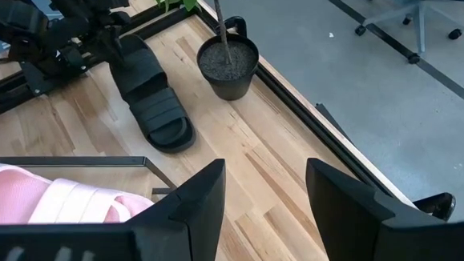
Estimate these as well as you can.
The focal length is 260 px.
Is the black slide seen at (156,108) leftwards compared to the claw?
Yes.
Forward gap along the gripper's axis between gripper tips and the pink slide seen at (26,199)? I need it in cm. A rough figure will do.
~14 cm.
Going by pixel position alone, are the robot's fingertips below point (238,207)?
No.
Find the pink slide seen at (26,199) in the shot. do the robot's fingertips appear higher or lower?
Higher.
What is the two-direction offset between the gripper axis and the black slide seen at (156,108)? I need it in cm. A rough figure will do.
Left by 18 cm, down by 9 cm.
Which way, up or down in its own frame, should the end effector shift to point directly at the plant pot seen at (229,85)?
Down.
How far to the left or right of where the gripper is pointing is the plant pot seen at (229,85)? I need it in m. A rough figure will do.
Left by 0.04 m.
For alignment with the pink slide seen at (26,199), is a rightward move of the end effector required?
No.
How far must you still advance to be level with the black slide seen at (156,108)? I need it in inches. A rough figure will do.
~15 in.
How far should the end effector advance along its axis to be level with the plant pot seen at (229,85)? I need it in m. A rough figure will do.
~0.40 m.
